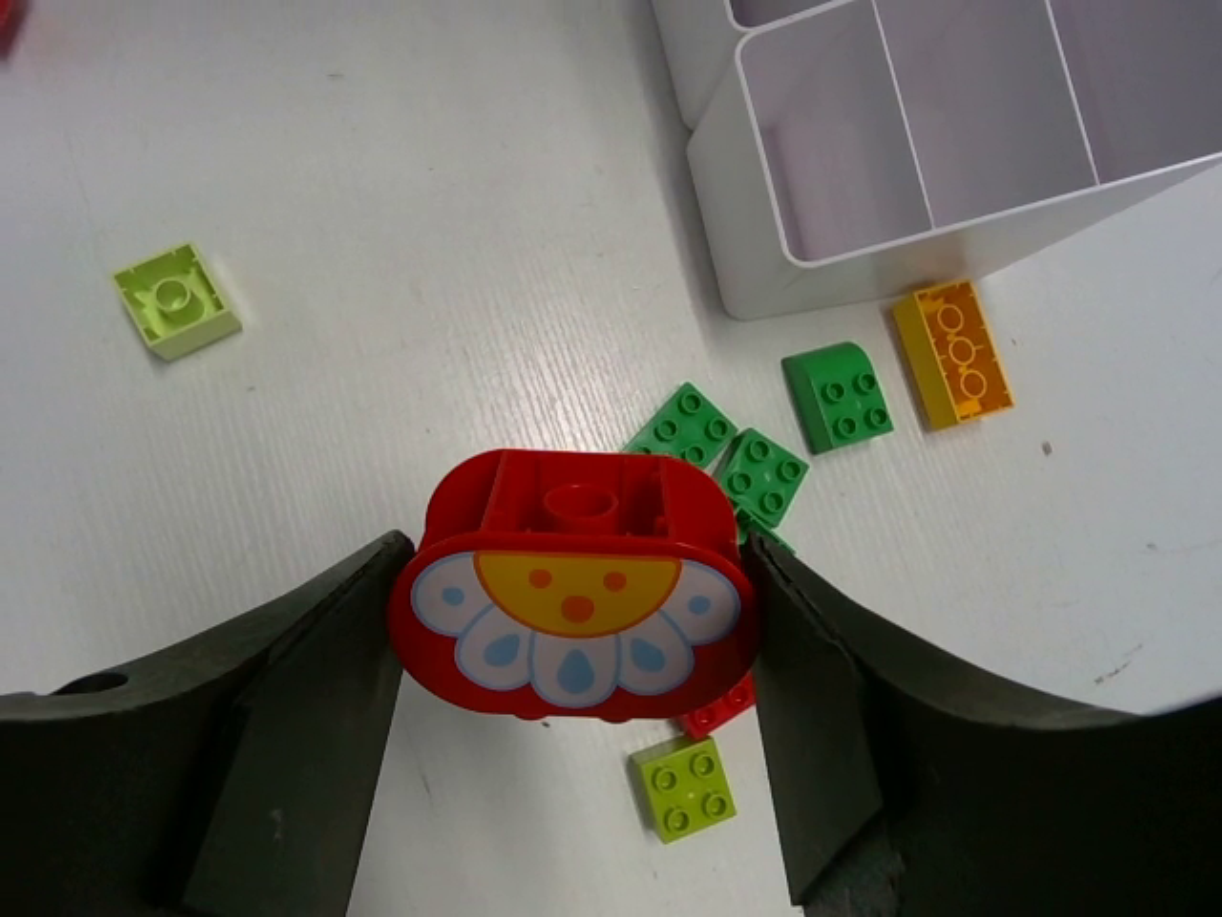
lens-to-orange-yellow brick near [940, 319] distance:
34.2cm
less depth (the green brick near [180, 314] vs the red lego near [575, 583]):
the red lego
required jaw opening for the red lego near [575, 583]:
5.8cm
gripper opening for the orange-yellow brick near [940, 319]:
3.9cm
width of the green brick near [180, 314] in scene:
3.2cm
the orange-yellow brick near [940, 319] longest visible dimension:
6.4cm
